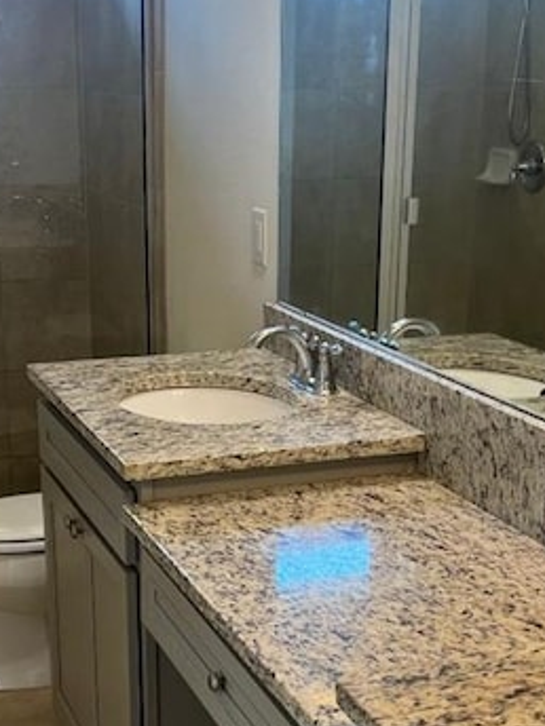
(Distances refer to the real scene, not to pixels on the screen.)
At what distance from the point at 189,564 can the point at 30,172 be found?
2591 mm

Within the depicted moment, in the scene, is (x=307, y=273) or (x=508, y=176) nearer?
(x=508, y=176)

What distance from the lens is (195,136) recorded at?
11.2ft

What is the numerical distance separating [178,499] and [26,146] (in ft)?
7.63

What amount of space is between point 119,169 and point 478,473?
84.2 inches

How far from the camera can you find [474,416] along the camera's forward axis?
2.15m

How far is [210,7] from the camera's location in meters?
3.26

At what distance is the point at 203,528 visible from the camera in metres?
2.00

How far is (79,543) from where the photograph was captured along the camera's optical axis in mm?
2490

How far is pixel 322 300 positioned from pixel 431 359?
0.48 metres

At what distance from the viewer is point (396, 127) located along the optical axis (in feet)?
8.07

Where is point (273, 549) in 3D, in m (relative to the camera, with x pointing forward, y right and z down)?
(1.91, 0.00, 0.27)

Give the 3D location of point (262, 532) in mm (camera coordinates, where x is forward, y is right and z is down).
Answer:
(1986, -14, 255)

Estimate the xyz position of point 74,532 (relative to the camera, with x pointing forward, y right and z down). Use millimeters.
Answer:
(2506, -375, 323)

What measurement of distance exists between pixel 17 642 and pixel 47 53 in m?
1.90

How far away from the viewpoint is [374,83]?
8.25 feet

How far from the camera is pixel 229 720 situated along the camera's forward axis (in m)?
1.70

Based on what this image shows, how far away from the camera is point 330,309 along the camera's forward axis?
2.74 m

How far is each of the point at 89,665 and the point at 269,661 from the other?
1075 millimetres
